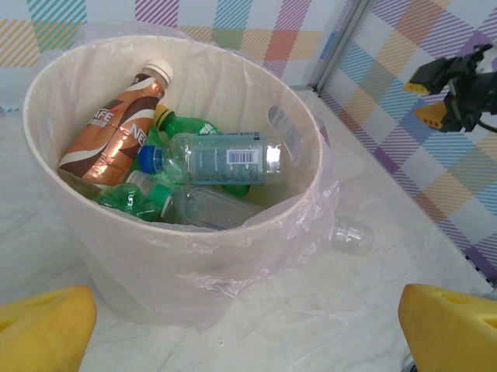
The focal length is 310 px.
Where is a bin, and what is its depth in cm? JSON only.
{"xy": [159, 273], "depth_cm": 20.1}
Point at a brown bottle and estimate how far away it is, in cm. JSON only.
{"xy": [97, 162], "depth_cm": 29.3}
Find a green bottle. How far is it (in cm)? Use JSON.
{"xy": [172, 124], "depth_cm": 39.6}
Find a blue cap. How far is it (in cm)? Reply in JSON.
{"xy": [147, 160], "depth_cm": 34.2}
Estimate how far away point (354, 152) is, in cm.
82.5
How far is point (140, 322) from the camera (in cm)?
41.8
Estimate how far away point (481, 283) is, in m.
0.65
